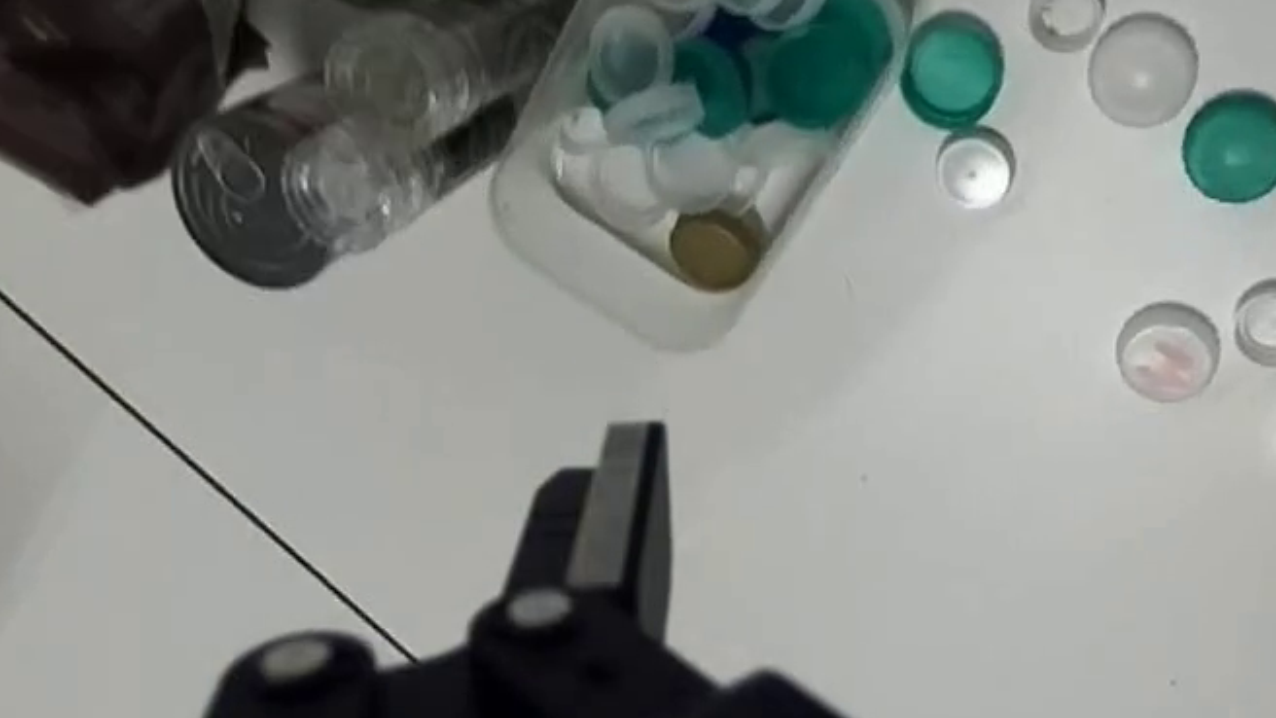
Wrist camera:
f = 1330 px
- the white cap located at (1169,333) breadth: 4.0 cm
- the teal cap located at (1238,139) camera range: 49.6 cm
